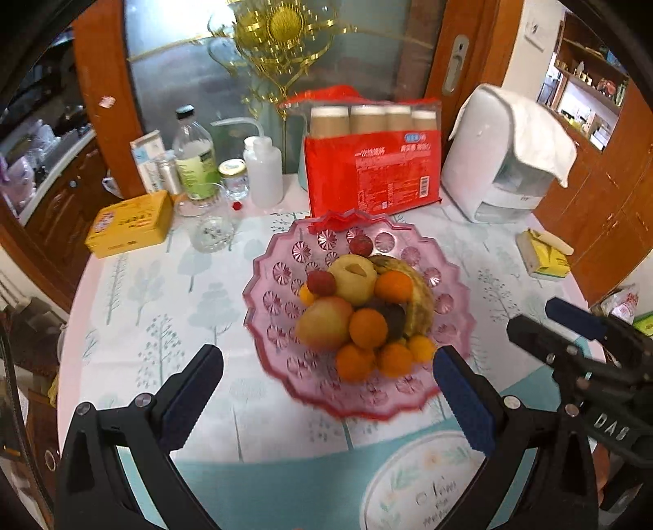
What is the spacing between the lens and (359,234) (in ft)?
1.16

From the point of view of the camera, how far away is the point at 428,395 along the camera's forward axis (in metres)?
0.22

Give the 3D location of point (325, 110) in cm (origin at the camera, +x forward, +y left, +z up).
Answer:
(29.7, -0.1, 23.2)

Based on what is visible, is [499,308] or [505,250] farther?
[505,250]

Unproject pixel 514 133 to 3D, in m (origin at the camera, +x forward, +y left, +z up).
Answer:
(0.270, -0.307, 0.232)

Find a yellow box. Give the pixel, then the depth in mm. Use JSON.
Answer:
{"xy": [131, 222], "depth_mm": 347}

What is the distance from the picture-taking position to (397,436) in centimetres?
25.2

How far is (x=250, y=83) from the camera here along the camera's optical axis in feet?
1.19

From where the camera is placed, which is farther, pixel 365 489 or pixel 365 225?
pixel 365 225

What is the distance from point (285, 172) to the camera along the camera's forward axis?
541mm

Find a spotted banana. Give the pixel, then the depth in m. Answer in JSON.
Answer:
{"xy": [420, 302], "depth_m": 0.298}

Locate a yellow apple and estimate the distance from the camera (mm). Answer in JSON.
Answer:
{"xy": [353, 277], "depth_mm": 300}

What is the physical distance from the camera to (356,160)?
0.34 metres

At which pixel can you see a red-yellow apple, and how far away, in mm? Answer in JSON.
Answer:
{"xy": [323, 322], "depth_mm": 253}

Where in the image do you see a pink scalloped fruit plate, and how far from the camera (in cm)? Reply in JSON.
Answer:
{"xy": [278, 277], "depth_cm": 31.1}

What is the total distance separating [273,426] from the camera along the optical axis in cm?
25.1

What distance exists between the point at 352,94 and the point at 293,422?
0.47 metres

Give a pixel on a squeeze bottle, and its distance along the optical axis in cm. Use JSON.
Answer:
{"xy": [263, 171], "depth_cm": 38.8}

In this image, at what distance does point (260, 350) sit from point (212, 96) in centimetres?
47.2

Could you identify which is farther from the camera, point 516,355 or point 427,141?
point 427,141

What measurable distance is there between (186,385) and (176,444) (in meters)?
0.02

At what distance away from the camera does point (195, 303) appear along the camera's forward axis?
329 mm

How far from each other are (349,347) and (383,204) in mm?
257
